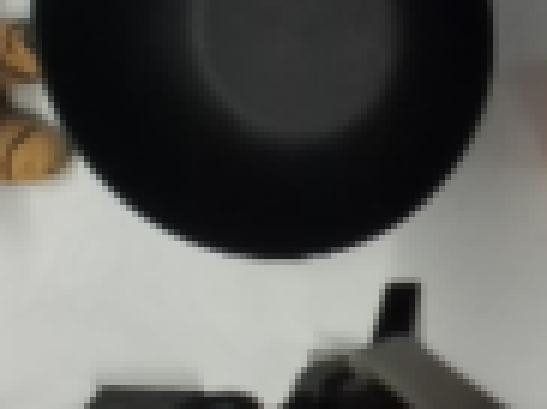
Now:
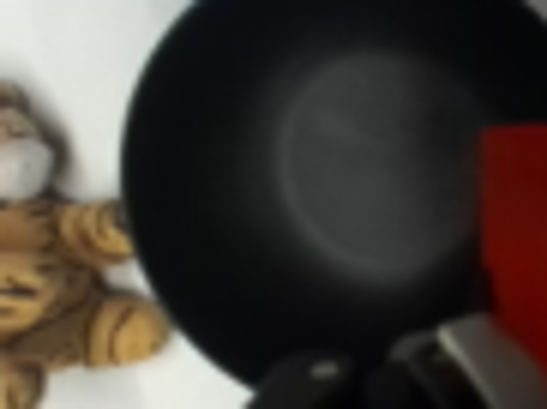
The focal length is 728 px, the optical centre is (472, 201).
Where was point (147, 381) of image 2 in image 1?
[38, 202]
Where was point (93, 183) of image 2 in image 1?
[7, 3]
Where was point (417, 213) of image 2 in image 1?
[320, 83]
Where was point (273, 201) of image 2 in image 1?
[184, 49]
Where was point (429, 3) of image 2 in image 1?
out of view
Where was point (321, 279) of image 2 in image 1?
[220, 131]
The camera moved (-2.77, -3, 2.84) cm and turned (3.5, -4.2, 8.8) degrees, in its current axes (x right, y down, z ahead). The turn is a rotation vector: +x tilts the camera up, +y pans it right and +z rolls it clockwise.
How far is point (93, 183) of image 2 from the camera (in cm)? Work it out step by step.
Same point in image 1: (7, 3)
Lens distortion: small
With the camera's turn undone = (7, 3) rotated by (-3.5, 4.2, -8.8) degrees = (64, 122)
Shift in y = 122 - 183 = -61 px
Pixels from centre = 122 - 201 = -79 px
Depth = (focal length * move down - pixels from centre * move ahead) / shift = (728 * (-3) - (-79) * 2.84) / (-61) = (-2184 - (-224.36)) / (-61) = -1959.64 / (-61) = 32.1 cm
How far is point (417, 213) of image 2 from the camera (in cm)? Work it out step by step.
Same point in image 1: (320, 83)
Lens distortion: small
With the camera's turn undone = (320, 83) rotated by (-3.5, 4.2, -8.8) degrees = (363, 149)
Shift in y = 149 - 213 = -64 px
Pixels from centre = 149 - 201 = -52 px
Depth = (focal length * move down - pixels from centre * move ahead) / shift = (728 * (-3) - (-52) * 2.84) / (-64) = (-2184 - (-147.68)) / (-64) = -2036.32 / (-64) = 31.8 cm
